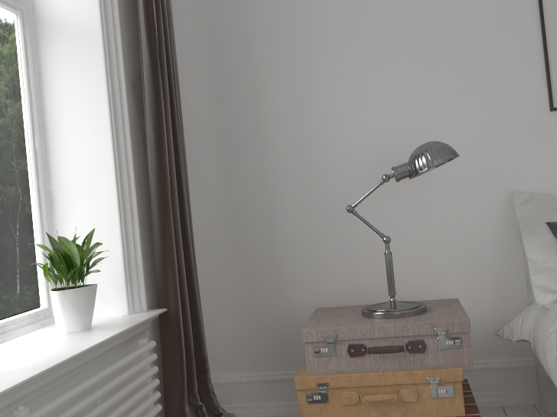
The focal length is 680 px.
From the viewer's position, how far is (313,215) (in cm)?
339

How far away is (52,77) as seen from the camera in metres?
2.72

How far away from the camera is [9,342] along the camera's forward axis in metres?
2.31

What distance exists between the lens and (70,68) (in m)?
2.71

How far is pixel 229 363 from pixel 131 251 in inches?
40.6

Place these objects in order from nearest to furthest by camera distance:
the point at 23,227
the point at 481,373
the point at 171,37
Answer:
the point at 23,227, the point at 171,37, the point at 481,373

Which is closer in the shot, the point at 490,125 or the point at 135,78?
the point at 135,78

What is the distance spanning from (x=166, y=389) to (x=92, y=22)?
4.93ft

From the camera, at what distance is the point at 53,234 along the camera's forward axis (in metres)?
2.74

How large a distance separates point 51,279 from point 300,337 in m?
1.39

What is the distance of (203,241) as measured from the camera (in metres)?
3.49

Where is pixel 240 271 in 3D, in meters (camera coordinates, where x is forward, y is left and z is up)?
(3.46, 0.19, -0.32)

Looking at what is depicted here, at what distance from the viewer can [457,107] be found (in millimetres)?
3254

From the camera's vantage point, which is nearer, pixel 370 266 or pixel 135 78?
pixel 135 78

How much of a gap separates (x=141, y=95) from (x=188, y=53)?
63cm

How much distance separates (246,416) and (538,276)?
1588mm

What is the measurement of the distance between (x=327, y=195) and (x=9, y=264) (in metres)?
1.54

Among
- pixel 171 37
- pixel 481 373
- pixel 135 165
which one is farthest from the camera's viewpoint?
pixel 481 373

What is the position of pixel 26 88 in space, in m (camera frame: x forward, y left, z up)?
(2.68, 1.00, 0.48)

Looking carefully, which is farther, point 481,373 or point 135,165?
point 481,373

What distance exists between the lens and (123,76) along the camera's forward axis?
2.75 meters

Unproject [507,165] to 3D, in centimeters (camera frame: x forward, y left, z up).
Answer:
(322, -109, 21)

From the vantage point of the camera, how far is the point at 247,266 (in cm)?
346
